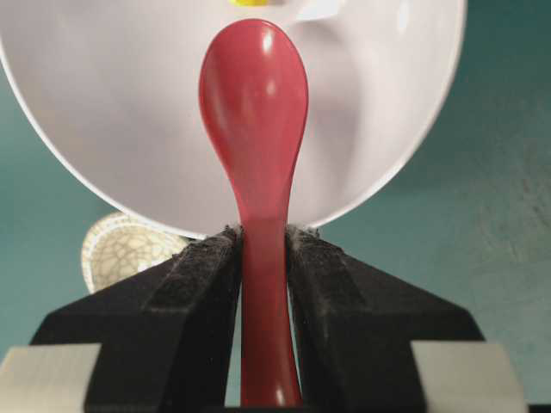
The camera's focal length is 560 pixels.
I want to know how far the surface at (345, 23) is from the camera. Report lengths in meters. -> approximately 0.199 m
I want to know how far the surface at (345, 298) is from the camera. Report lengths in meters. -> approximately 0.093 m
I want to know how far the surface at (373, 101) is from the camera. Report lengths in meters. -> approximately 0.190 m
